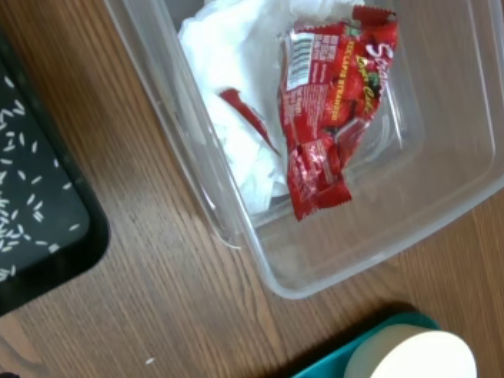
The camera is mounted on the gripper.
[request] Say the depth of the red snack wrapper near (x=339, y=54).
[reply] 27.2 centimeters
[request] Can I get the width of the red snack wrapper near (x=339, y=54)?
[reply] 6.1 centimeters
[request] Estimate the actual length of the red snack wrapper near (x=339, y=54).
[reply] 11.8 centimeters
